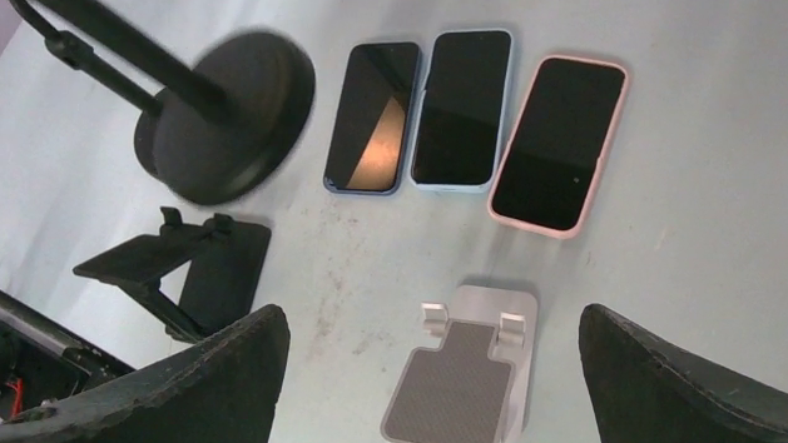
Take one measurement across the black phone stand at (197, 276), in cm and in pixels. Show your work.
Physical span: about 11.9 cm
Edge pixels: (104, 252), (254, 291)
Span in pixels = sqrt((254 - 104)^2 + (291 - 252)^2) = 155 px
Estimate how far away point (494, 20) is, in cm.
48.5
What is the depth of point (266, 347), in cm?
13.1
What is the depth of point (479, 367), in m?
0.32
